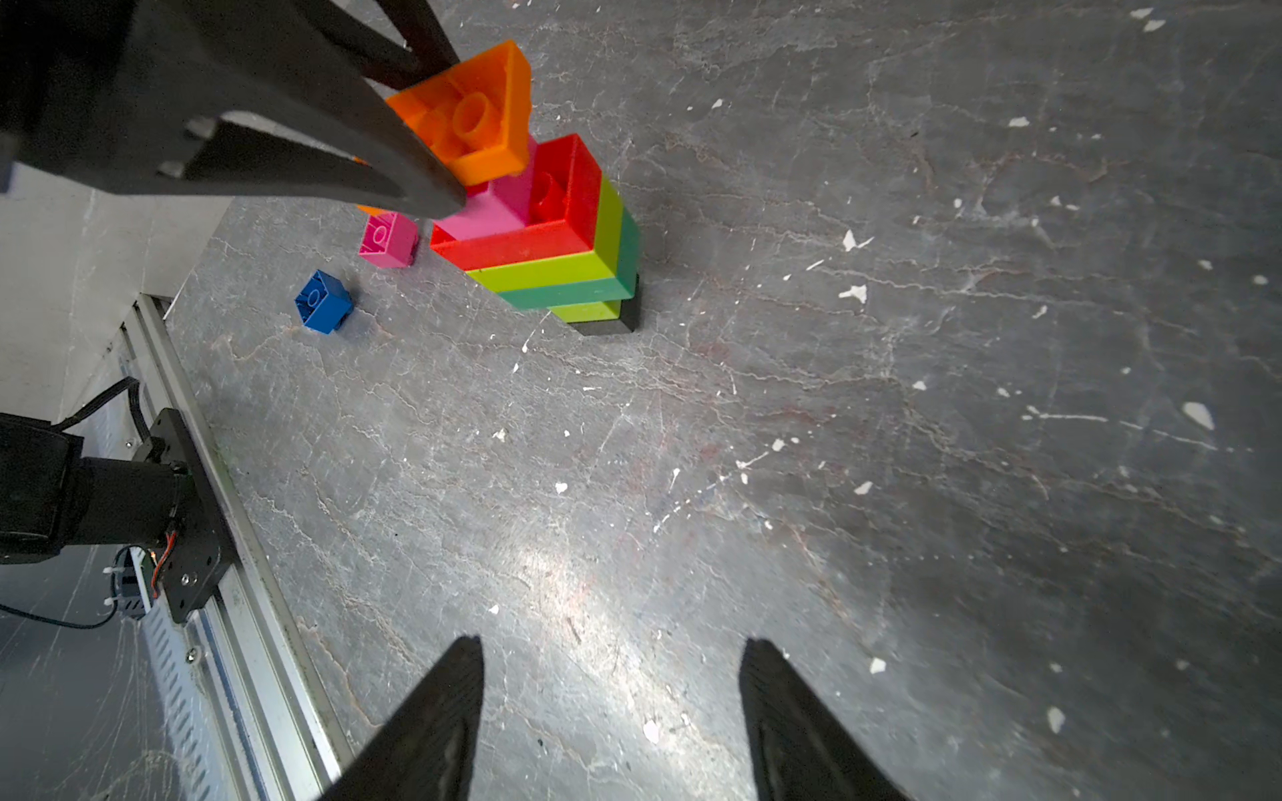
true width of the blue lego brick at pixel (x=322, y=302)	40 millimeters.
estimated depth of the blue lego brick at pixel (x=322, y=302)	340 millimeters.
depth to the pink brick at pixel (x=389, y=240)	322 millimeters.
